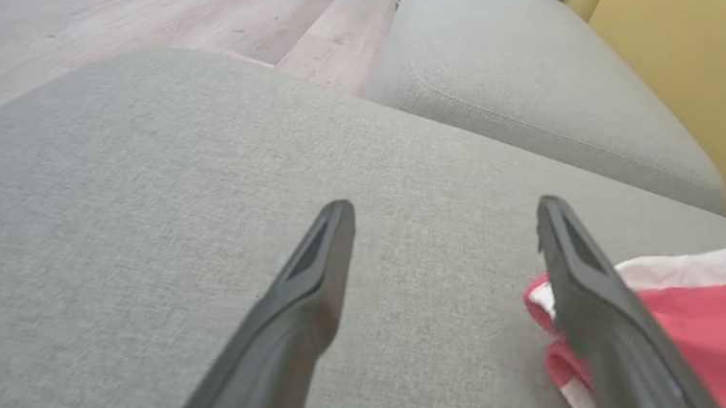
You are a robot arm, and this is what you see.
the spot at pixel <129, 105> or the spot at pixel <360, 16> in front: spot at pixel <129, 105>
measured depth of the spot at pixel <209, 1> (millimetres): 1489
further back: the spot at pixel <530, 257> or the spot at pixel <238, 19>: spot at pixel <238, 19>
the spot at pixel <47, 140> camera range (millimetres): 296
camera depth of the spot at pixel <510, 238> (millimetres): 306
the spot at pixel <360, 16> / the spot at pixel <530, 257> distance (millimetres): 1711
